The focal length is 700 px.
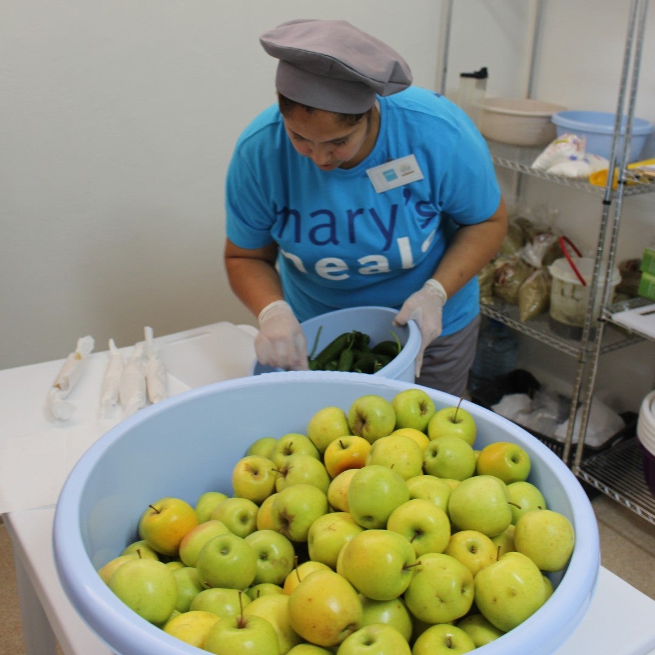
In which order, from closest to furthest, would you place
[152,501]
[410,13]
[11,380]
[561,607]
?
[561,607]
[152,501]
[11,380]
[410,13]

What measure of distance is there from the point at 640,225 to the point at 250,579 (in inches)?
80.4

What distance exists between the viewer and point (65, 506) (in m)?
0.71

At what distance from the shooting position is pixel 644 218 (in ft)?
7.52

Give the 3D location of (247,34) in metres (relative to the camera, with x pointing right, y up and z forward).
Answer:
(-0.24, 0.89, 2.14)

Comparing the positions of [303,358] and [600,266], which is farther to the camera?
[600,266]

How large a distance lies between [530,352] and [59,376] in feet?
6.57

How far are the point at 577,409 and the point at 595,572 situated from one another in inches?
71.8

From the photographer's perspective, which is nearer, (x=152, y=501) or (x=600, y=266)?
(x=152, y=501)

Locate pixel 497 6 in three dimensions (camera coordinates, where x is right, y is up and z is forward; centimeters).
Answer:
(62, 117, 256)

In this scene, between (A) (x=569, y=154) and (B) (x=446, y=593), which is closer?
(B) (x=446, y=593)

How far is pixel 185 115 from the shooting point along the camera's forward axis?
214 cm

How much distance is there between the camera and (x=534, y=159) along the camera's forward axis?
241 cm

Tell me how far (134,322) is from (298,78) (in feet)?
4.62

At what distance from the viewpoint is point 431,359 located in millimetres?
1578

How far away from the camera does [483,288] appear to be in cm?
253

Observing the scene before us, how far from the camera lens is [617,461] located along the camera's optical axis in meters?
2.29

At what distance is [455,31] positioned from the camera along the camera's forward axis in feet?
8.29

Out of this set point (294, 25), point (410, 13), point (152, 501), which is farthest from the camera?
point (410, 13)

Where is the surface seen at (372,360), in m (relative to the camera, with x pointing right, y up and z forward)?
(0.08, -0.06, 1.22)

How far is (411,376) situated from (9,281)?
1417 mm

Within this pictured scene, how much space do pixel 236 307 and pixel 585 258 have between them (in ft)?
3.97

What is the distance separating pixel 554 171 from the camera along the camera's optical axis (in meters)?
2.13
